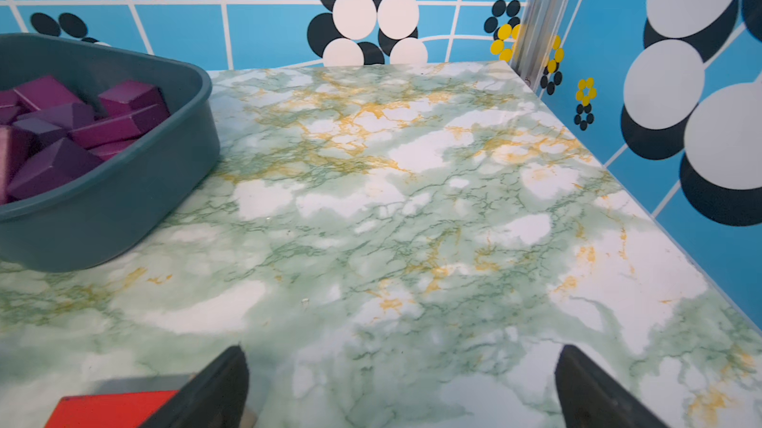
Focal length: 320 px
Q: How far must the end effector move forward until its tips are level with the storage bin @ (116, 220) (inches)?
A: 3.8 inches
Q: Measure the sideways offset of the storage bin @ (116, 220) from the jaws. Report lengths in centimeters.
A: Left: 16.5 centimeters
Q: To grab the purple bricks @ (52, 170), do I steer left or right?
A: Left
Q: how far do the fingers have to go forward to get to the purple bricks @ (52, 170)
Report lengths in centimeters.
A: 11.0 centimeters
